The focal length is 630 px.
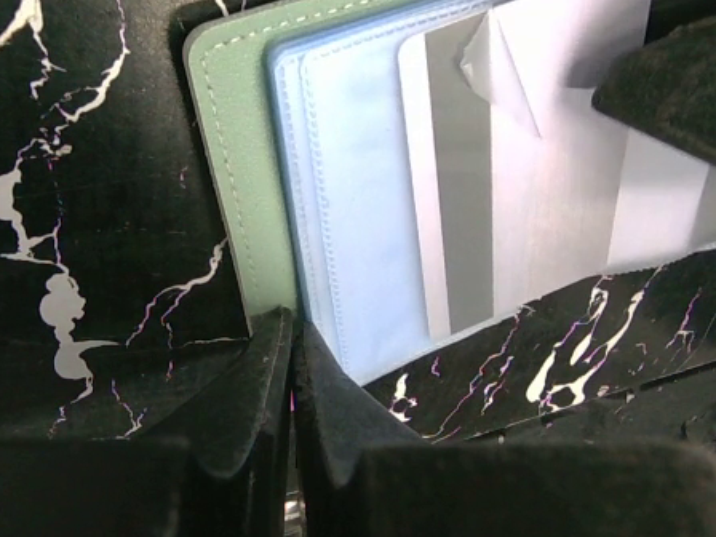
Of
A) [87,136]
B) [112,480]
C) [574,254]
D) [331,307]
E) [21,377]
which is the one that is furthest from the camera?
[574,254]

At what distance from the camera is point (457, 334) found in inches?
7.04

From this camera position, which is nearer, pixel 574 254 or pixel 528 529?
pixel 528 529

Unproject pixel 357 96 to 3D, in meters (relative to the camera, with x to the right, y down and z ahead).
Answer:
(0.000, -0.033, 0.119)

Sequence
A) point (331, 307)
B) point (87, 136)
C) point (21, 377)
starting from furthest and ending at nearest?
point (331, 307) → point (21, 377) → point (87, 136)

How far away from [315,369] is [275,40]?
57 millimetres

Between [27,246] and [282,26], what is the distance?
0.197 ft

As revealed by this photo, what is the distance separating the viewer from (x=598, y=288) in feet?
0.709

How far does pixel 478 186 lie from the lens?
14.6 centimetres

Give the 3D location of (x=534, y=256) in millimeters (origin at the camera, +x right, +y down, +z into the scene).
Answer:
(46, -3, 171)

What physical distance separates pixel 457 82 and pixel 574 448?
0.340 feet

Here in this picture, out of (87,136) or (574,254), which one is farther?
(574,254)

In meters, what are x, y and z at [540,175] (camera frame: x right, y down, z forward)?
(0.043, -0.022, 0.152)

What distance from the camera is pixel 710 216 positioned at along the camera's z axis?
18.5cm

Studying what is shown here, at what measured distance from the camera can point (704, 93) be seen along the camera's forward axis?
0.375 ft

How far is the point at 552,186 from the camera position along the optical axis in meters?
0.156

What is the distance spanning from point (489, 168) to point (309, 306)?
0.051 metres

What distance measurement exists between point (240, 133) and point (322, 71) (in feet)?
0.061

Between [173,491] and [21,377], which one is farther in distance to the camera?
[21,377]

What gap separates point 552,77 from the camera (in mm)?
135

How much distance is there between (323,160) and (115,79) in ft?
0.139

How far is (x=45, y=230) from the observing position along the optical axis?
0.108 m

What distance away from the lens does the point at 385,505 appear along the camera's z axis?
0.033m
